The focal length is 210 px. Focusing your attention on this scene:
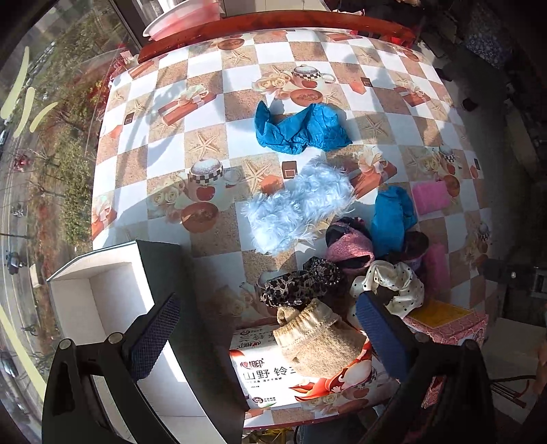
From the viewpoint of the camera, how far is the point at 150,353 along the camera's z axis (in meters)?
0.07

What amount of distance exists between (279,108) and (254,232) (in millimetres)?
198

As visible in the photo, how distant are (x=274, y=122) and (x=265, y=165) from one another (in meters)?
0.07

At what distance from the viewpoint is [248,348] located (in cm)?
19.3

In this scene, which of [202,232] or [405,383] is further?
[202,232]

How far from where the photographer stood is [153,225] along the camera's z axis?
26.7 cm

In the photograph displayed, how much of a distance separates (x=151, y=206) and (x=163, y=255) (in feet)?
0.34

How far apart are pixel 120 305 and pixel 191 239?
0.17m

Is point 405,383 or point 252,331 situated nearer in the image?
point 405,383

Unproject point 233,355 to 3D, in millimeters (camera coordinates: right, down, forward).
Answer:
(-36, 128, 190)

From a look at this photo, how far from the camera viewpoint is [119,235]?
10.47 inches

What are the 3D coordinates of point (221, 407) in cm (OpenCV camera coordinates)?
(-5.7, 20.9, 18.2)

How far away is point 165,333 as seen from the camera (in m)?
0.09

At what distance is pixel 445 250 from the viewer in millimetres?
254

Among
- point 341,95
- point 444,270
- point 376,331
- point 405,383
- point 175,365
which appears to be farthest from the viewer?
point 341,95

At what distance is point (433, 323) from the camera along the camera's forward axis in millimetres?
134

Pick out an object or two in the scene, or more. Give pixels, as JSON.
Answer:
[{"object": "white box", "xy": [85, 301]}]

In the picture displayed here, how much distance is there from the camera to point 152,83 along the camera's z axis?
284 millimetres
